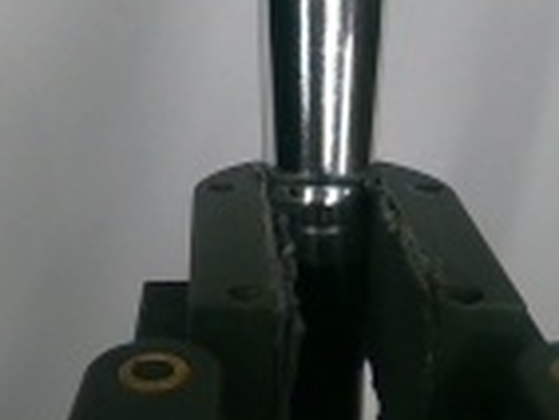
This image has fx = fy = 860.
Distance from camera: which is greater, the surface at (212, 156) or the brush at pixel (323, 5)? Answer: The surface at (212, 156) sits farther back.
